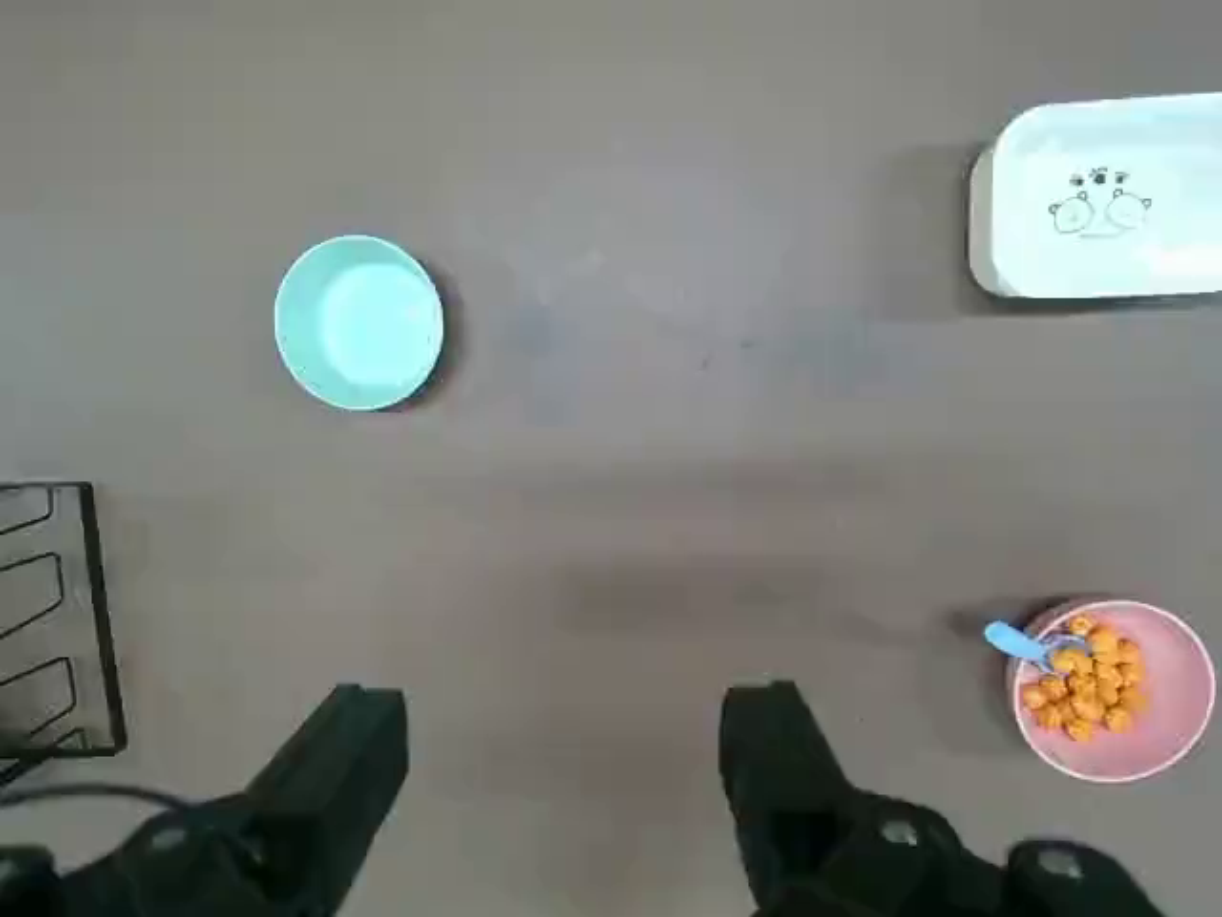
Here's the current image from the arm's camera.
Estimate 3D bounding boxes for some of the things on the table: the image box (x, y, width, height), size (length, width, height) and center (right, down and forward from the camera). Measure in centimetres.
- pink bowl: [1006, 600, 210, 183]; [12.9, 12.3, 5.6]; [36.1, 16.7, 53.8] cm
- turquoise bowl: [275, 235, 168, 176]; [11.8, 11.1, 3.6]; [-18.1, -9.6, 53.8] cm

